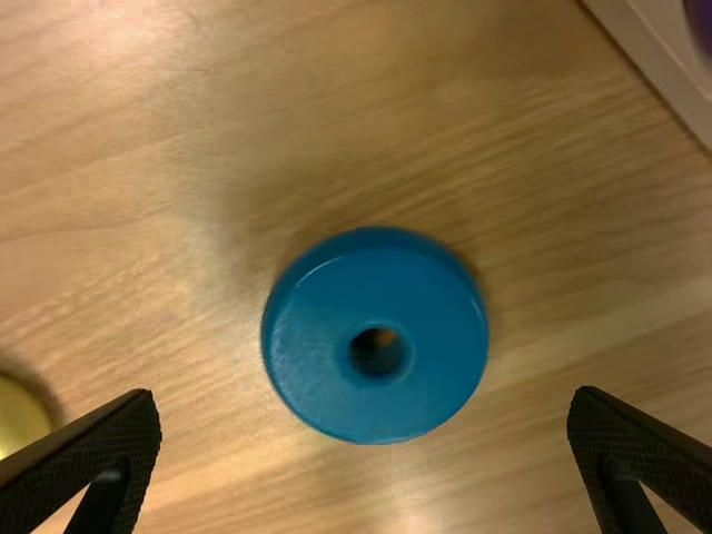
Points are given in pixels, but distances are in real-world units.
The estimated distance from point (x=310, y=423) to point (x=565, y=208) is 10.1 centimeters.
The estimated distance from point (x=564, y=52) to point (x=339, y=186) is 7.1 centimeters.
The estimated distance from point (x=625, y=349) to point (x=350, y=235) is 10.4 centimeters.
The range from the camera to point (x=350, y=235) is 11.9 centimeters.
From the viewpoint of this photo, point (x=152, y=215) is 12.9 centimeters away.
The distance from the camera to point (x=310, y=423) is 13.1 centimeters.
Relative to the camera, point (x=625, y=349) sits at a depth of 14.6 centimeters.
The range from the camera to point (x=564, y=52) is 11.7 centimeters.
